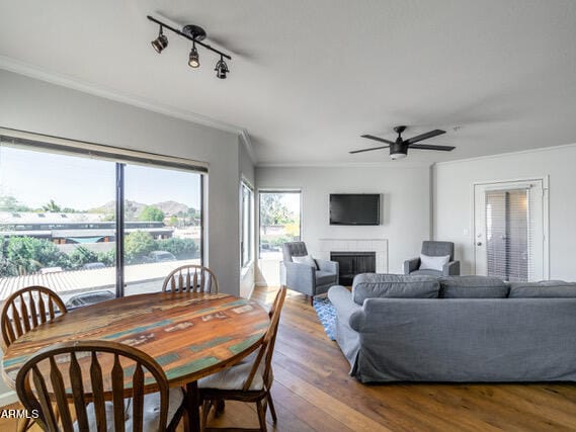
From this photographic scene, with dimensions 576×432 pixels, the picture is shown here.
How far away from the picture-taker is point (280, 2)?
54.8 inches

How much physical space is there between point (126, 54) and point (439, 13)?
2061 mm

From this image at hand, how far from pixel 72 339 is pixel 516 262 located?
5972mm

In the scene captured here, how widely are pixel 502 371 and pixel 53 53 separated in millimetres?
4151

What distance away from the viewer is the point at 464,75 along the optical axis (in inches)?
81.4

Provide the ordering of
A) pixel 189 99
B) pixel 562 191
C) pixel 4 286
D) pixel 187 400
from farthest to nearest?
pixel 562 191 → pixel 189 99 → pixel 4 286 → pixel 187 400

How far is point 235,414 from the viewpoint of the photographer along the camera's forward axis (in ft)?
5.98

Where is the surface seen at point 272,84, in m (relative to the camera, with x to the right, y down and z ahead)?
(-0.13, -1.14, 2.26)

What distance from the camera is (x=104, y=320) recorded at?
5.30ft

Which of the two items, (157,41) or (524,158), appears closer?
(157,41)

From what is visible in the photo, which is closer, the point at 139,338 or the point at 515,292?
the point at 139,338

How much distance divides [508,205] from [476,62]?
3812 millimetres

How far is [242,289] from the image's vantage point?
3.78 m

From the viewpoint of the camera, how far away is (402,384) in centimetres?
209

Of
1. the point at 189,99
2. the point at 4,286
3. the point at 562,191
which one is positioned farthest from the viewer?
the point at 562,191

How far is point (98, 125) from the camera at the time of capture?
236 centimetres

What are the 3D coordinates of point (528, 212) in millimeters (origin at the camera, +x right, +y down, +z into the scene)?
(4104, -50, 4363)

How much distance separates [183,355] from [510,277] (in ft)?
18.1

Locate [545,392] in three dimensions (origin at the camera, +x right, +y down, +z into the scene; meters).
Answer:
(1.99, 1.36, 1.98)

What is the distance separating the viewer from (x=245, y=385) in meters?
1.40

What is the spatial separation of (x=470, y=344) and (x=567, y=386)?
85 cm

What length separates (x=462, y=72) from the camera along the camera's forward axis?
2.02 meters

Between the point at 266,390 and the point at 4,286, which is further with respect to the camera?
the point at 4,286
